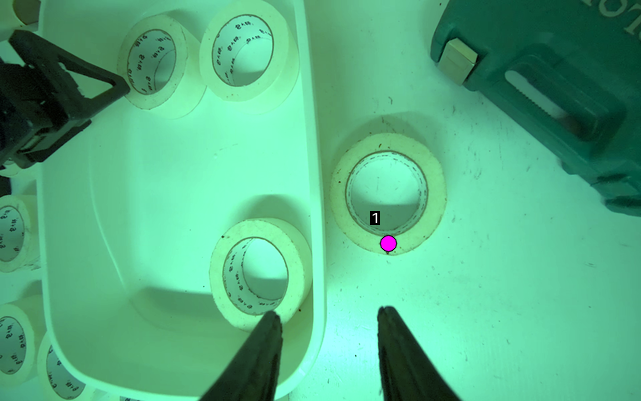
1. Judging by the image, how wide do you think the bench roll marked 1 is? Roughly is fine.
approximately 112 mm
